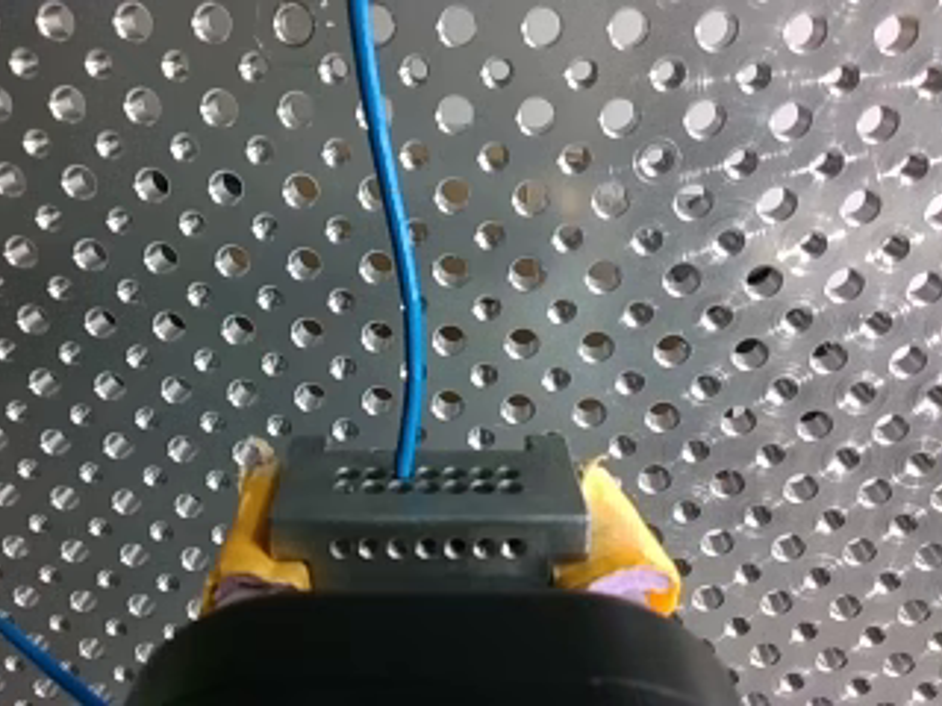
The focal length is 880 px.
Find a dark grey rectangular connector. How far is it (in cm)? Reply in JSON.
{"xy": [466, 528], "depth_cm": 11.9}
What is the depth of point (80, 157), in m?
0.235
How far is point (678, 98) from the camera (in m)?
0.214
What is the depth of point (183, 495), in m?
0.277
